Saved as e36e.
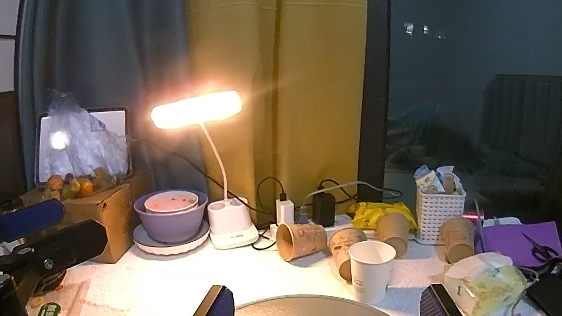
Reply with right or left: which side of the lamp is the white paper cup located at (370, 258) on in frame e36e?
Right
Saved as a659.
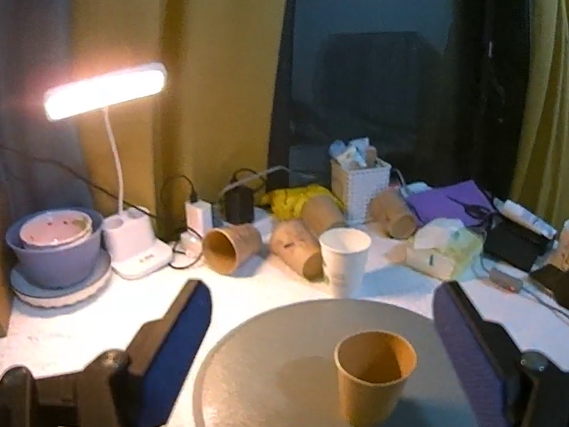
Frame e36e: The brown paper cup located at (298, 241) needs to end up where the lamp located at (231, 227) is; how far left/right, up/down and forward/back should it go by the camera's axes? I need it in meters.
0.15 meters left, 0.02 meters up, 0.09 meters forward
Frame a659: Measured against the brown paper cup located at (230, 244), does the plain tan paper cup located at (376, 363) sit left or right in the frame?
Right
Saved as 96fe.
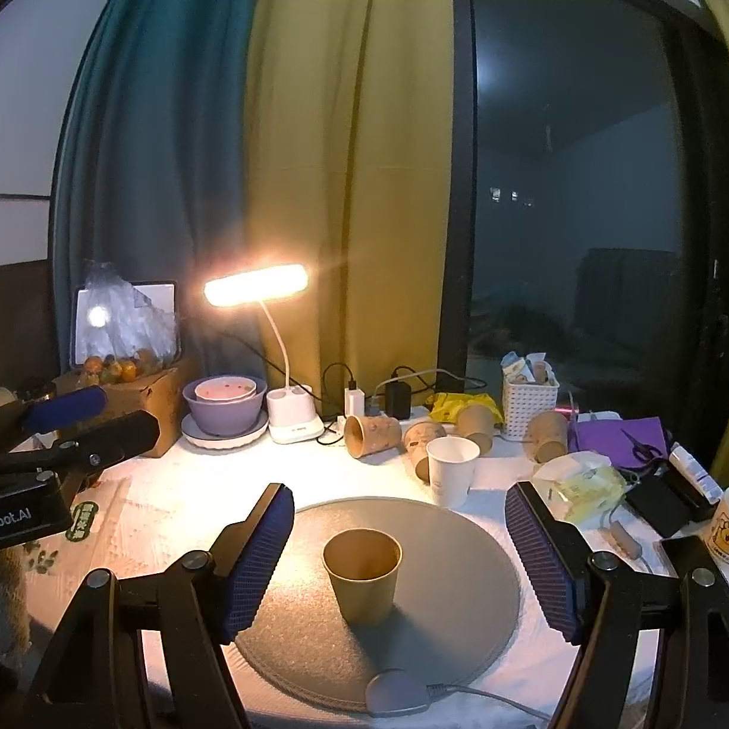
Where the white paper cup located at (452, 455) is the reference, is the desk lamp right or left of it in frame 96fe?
Left
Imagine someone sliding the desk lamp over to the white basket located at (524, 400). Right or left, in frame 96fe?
Right
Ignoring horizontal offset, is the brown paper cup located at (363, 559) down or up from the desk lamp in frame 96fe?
Down
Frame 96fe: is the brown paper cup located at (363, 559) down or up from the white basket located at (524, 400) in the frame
Down
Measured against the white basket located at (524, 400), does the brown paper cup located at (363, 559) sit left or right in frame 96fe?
Left
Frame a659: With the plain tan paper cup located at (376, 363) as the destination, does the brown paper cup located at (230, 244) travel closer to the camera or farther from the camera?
Closer
